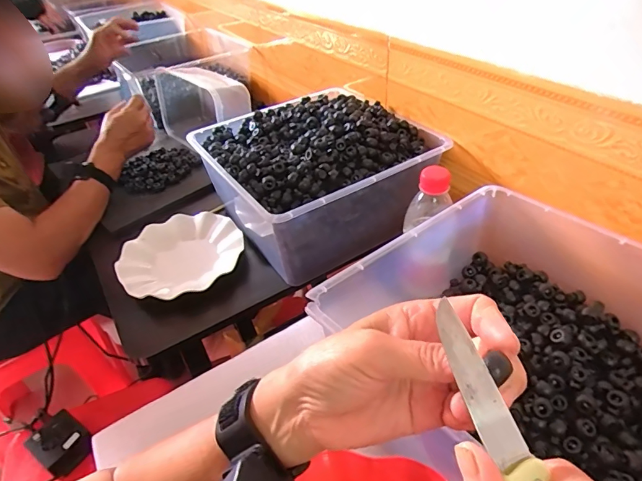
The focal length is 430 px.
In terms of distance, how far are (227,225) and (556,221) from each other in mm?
458

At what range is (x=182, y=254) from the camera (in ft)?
2.18

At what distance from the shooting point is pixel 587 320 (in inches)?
16.97

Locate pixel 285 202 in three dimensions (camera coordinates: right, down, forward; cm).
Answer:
(-4.4, -4.8, 53.5)

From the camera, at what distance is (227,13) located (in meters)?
1.06

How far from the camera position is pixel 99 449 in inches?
17.47

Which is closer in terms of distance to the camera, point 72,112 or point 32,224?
point 32,224

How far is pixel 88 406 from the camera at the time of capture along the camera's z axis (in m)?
0.79

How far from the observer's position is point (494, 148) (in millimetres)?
544

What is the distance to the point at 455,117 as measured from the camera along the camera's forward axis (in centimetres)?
58.1

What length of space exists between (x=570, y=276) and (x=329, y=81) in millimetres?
522

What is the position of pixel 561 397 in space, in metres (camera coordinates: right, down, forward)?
(0.221, 0.144, 0.393)

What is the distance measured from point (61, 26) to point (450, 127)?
157.8 centimetres

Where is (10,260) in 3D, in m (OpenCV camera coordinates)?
(-0.466, 0.029, 0.642)

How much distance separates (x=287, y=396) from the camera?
24.3cm

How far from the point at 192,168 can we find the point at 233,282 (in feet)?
1.08

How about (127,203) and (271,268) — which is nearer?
(271,268)

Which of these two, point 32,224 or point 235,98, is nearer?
point 32,224

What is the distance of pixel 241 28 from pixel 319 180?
2.492 ft

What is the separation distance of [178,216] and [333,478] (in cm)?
48.9

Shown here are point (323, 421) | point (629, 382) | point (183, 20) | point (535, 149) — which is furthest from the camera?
point (183, 20)

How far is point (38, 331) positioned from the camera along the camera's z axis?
2.798 feet

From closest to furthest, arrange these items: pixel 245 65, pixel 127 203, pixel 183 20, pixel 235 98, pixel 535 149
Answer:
pixel 535 149 < pixel 127 203 < pixel 235 98 < pixel 245 65 < pixel 183 20
